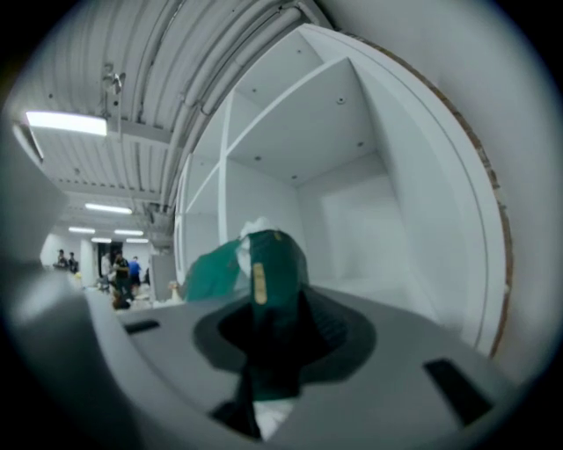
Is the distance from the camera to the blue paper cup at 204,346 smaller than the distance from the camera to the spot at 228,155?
not in this picture
Find a shelf and give the pixel.
352,175
Tell me how far it is between the spot at 237,177 and the spot at 386,127. No need to be exact. Spell it out.
ten inches
Estimate the distance between the camera and the spot at 217,194. No need to be exact. Spell it out.
fifteen inches
